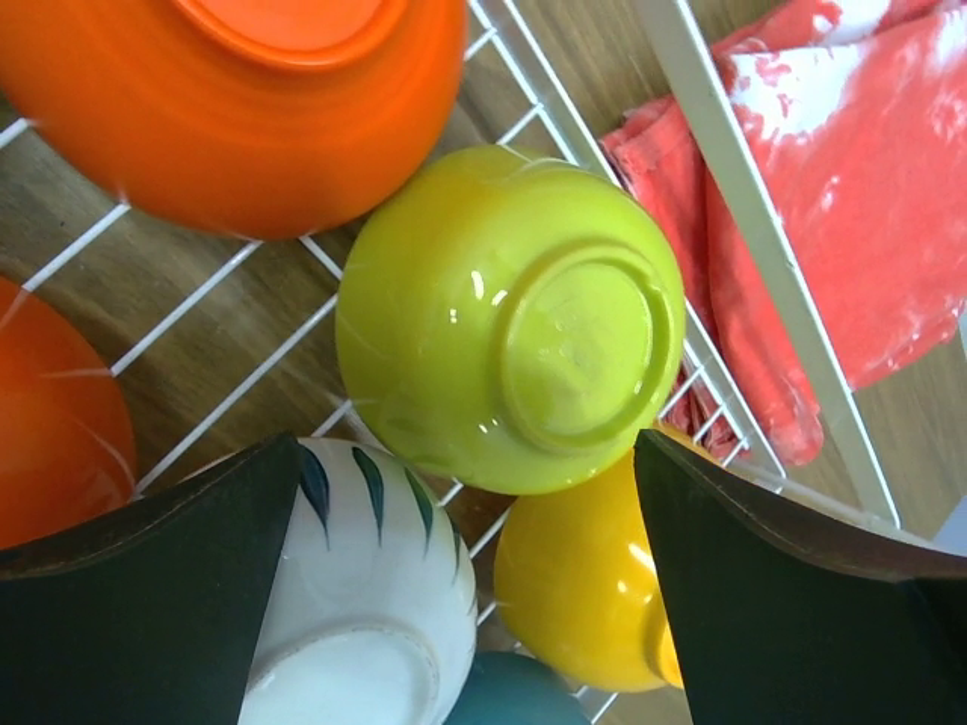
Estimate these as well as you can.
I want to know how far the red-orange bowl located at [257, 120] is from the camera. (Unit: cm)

11.5 centimeters

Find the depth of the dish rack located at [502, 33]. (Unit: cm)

17.7 centimeters

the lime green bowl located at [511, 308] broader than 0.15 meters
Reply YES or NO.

NO

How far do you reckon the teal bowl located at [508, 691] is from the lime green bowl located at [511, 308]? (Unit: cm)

15.2 centimeters

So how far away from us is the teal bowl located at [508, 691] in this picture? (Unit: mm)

217 millimeters

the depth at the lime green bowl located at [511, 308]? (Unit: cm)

14.6 centimeters

